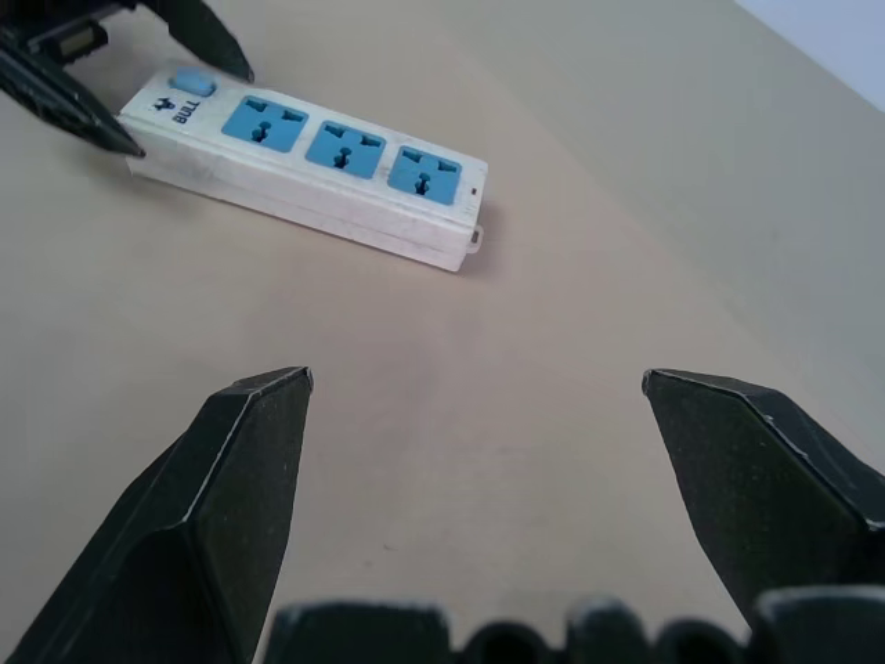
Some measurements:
[request] How wide is the power strip at column 266, row 151 where the fingers would close on it?
[reply] around 2.3 inches
[request] Tell me the actual length of the power strip at column 266, row 151.
[reply] around 6.6 inches
[request] In this picture, how far from the camera is the power strip at column 266, row 151?
[reply] around 10.0 inches
